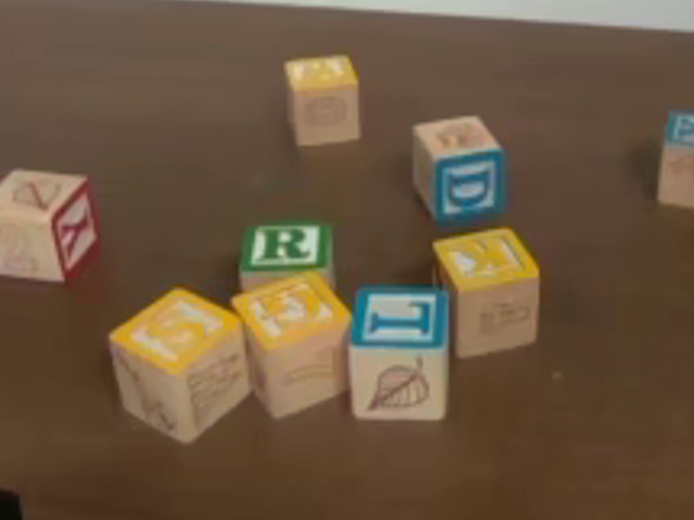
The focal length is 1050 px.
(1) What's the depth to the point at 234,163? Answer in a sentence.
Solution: The depth of the point at 234,163 is 0.495 m.
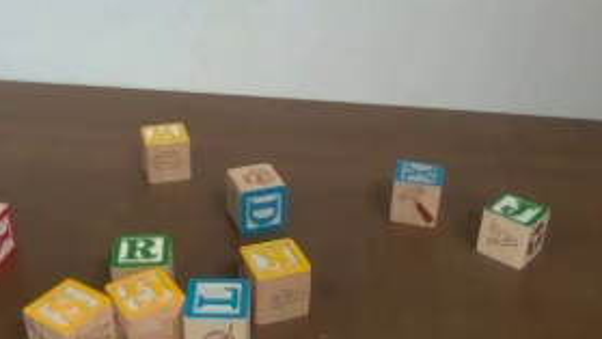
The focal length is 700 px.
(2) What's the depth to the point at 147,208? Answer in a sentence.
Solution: The depth of the point at 147,208 is 0.468 m.
